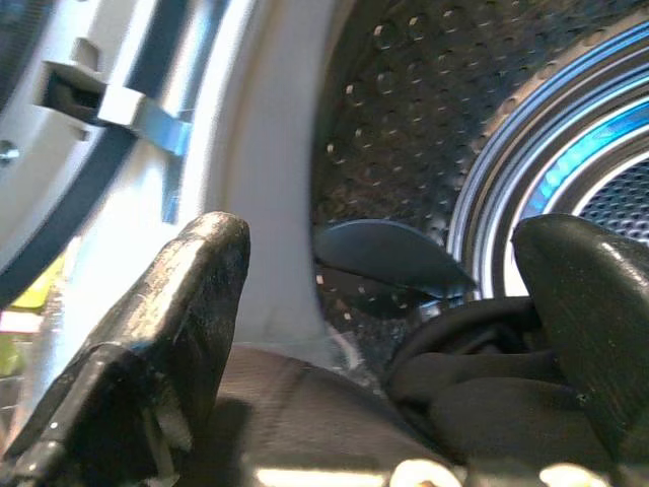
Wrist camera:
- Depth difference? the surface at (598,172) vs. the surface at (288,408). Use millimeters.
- Approx. 461 millimeters
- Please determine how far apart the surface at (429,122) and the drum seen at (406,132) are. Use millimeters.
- Approx. 42 millimeters
